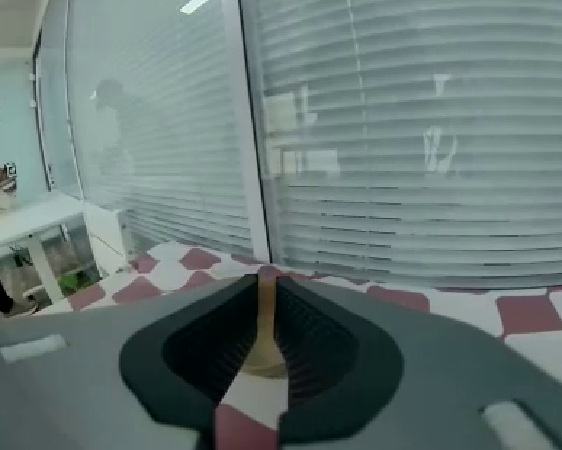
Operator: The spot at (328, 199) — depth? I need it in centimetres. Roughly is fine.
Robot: about 32 cm
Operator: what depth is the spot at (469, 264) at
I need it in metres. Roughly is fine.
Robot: about 0.26 m
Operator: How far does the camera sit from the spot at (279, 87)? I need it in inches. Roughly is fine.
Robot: about 11 in
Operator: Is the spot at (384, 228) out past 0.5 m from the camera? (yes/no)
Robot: no
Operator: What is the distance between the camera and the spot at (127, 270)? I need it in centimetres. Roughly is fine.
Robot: about 37 cm
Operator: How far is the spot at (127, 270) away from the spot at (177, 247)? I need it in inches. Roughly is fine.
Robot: about 4 in
